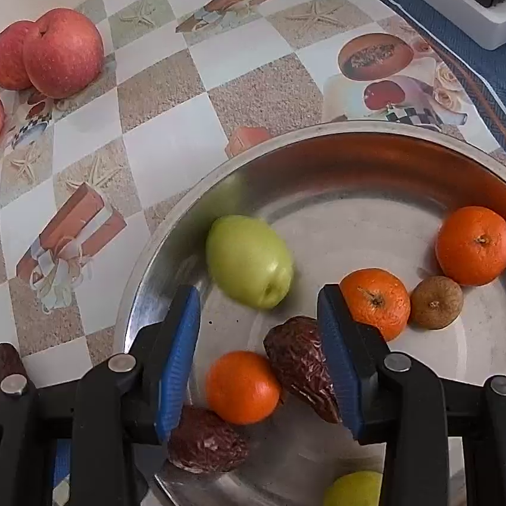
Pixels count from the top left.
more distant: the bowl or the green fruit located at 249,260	bowl
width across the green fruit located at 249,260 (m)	0.045
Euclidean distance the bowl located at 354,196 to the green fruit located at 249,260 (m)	0.070
